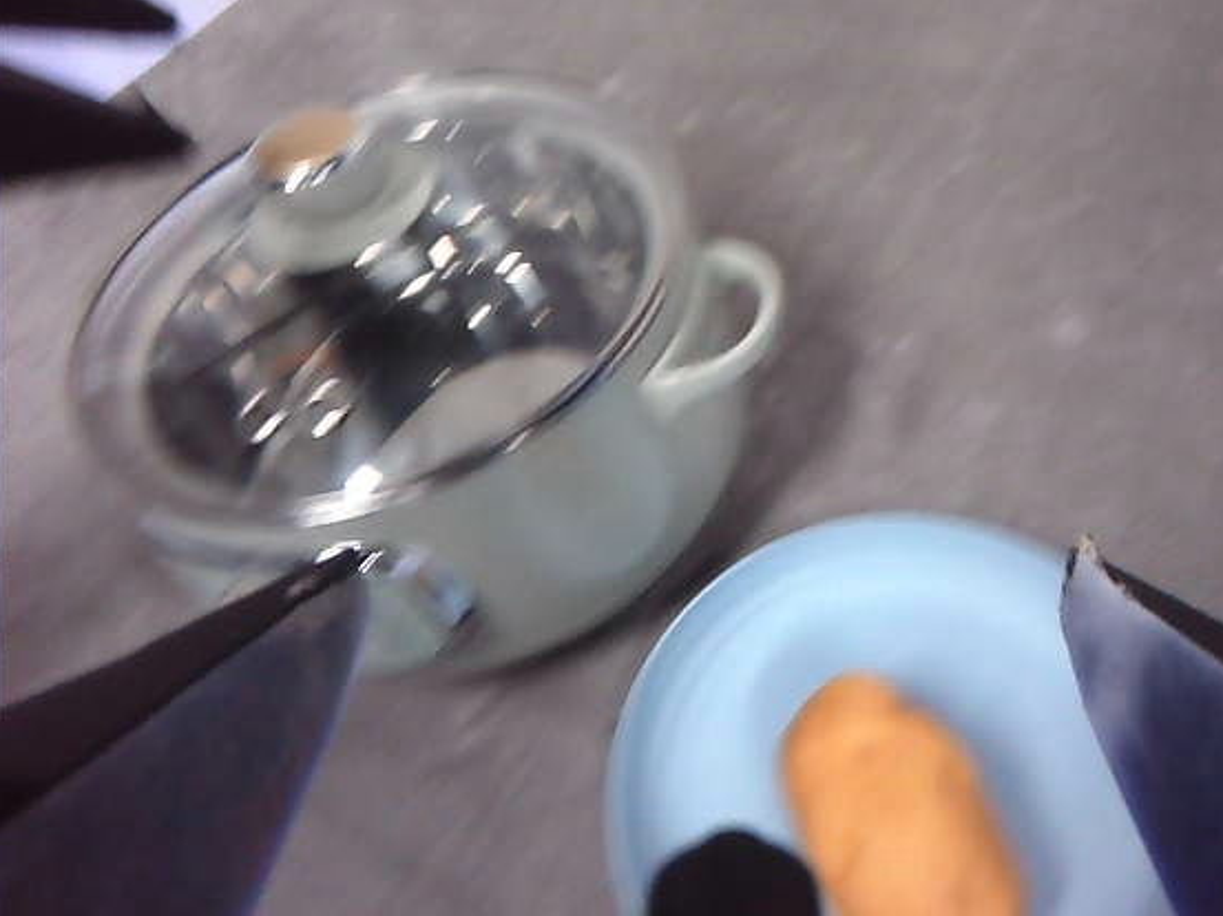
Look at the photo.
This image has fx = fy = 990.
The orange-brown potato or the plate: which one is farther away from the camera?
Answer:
plate
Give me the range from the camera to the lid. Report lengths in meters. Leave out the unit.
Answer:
0.435
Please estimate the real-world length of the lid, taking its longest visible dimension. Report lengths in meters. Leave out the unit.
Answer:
0.224
